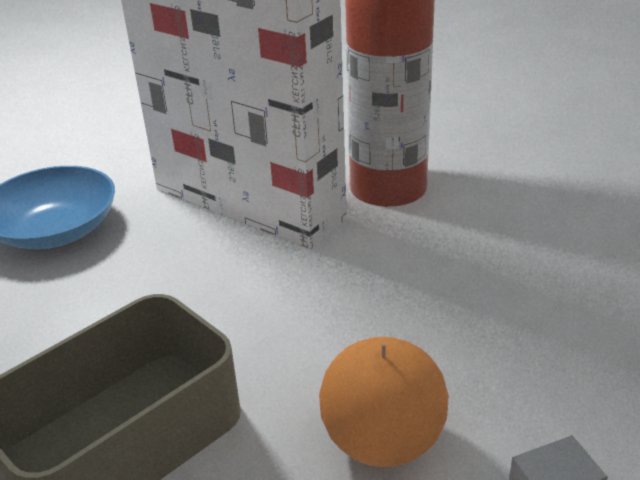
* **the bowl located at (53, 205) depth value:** 30.5 in
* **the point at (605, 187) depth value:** 30.2 in
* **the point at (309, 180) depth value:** 26.3 in
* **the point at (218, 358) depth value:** 21.5 in
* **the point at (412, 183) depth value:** 29.4 in
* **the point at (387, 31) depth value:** 25.9 in
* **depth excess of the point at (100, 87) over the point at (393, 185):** 10.5 in
